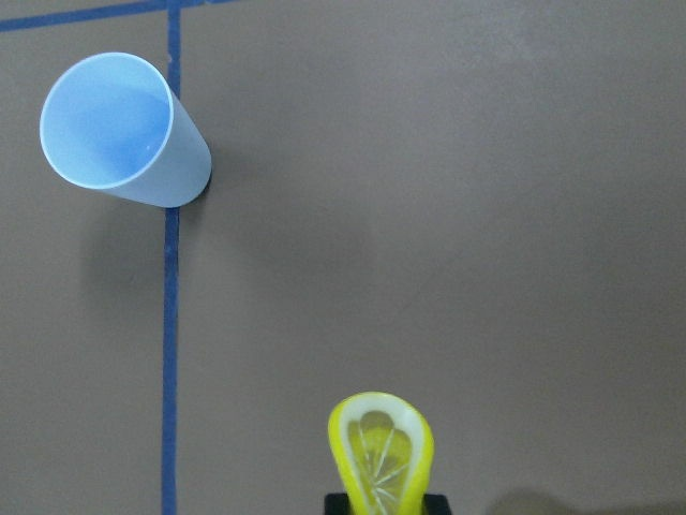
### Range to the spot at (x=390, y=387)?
317 mm

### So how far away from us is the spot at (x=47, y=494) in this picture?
332 mm

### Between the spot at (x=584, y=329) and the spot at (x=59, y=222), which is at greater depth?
the spot at (x=59, y=222)

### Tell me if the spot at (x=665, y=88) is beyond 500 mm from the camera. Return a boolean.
false

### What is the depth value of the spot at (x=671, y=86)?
326 mm

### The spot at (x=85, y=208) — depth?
364 mm

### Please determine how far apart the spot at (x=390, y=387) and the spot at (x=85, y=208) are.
255 mm

